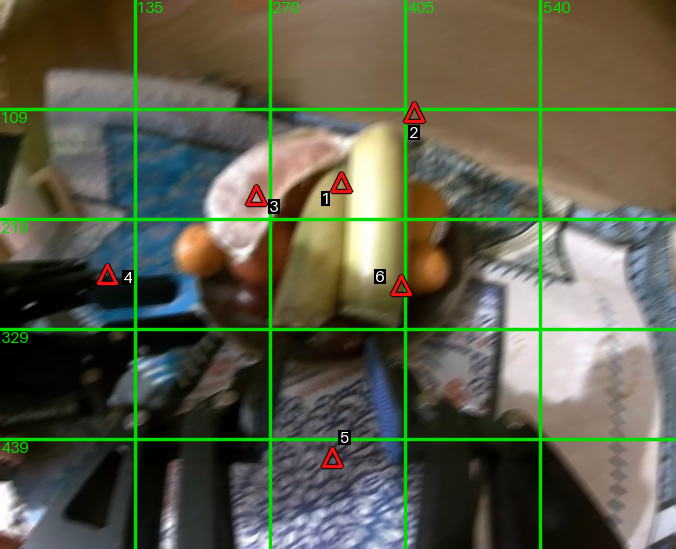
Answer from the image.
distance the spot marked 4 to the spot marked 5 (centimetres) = 16.1
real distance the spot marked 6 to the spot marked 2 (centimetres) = 19.9
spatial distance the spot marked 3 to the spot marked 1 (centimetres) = 5.4
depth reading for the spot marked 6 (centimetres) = 15.0
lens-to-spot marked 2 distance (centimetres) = 25.2
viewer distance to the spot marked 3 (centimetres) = 16.9
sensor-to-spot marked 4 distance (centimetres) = 13.6
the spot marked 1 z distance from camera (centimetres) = 18.2
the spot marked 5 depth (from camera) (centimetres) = 12.5
